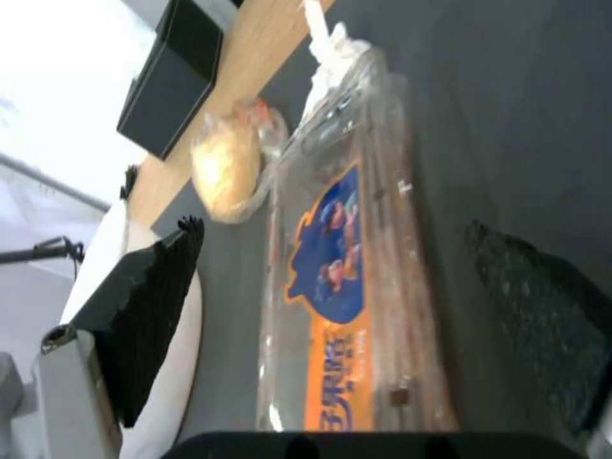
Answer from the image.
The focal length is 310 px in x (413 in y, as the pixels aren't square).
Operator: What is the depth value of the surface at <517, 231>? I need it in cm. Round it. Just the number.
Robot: 13
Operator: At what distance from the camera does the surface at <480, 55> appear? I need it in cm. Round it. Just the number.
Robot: 17
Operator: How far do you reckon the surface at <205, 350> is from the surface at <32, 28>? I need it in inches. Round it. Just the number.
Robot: 24
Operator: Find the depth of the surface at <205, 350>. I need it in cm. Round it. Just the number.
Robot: 28
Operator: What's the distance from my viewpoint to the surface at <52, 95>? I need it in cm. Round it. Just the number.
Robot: 66
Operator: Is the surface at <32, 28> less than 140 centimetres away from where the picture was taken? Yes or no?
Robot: Yes.
